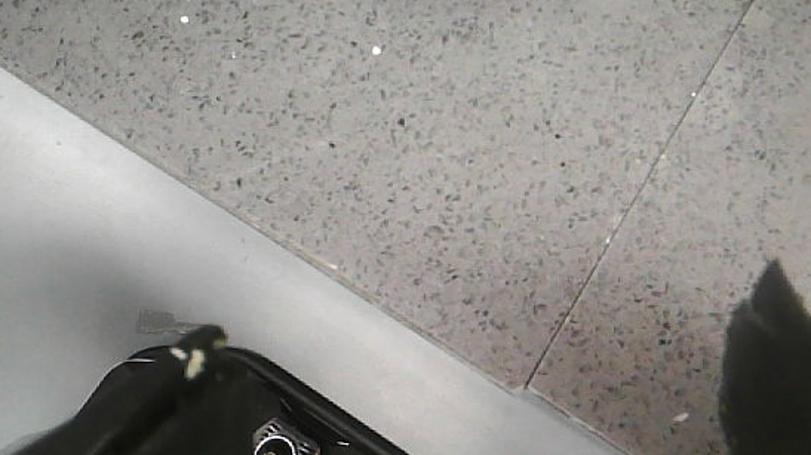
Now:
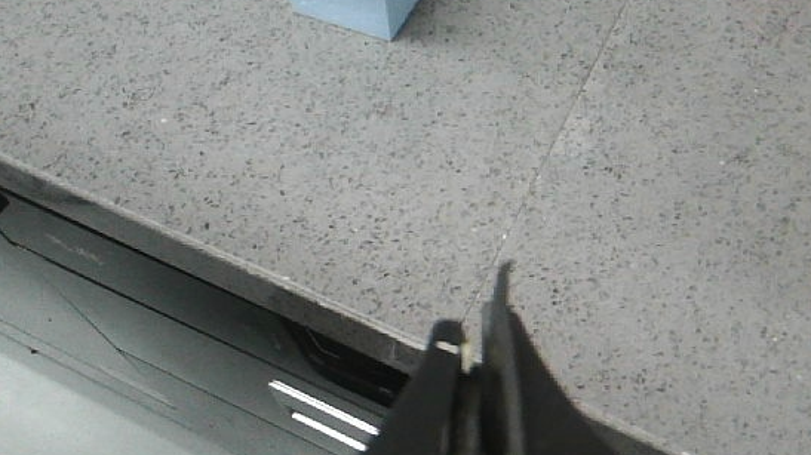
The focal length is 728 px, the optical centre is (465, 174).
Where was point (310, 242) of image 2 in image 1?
[364, 220]
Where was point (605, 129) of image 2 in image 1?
[764, 91]
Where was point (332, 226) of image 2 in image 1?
[392, 200]
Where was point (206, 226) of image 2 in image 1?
[238, 182]
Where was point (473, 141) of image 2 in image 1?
[582, 92]
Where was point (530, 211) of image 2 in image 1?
[645, 207]
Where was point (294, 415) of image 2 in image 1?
hidden
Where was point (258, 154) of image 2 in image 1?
[303, 84]
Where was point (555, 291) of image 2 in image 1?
[665, 324]
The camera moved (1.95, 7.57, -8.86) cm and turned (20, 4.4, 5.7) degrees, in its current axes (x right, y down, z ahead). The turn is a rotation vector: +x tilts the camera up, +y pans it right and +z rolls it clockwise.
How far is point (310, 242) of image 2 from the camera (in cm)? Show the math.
Same point in image 1: (364, 220)
Lens distortion: small
Without the rotation = (364, 220) rotated by (-20, -4.4, -5.7) degrees = (313, 509)
Parallax in y = 509 - 242 = 267 px
Pixels from centre = 509 - 174 = 335 px
Depth = (focal length · move down - pixels from centre · move ahead) / parallax = (728 · 7.57 - 335 · (-8.86)) / 267 = (5510.96 - (-2968.1)) / 267 = 8479.06 / 267 = 31.8 cm
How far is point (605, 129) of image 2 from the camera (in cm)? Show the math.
Same point in image 1: (764, 91)
Lens distortion: small
Without the rotation = (764, 91) rotated by (-20, -4.4, -5.7) degrees = (707, 320)
Parallax in y = 320 - 129 = 191 px
Pixels from centre = 320 - 174 = 146 px
Depth = (focal length · move down - pixels from centre · move ahead) / parallax = (728 · 7.57 - 146 · (-8.86)) / 191 = (5510.96 - (-1293.56)) / 191 = 6804.52 / 191 = 35.6 cm
